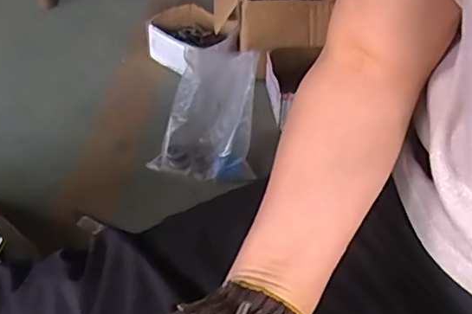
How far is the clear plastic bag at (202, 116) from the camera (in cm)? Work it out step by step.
Opposite edges: (232, 33), (231, 179)
True span ≈ 23.1 cm
Span in the image = sqrt((232 - 231)^2 + (179 - 33)^2) = 146 px
Focal length ≈ 520 px
Depth = focal length * true span / span in the image = 520 * 23.1 / 146 = 82.3 cm
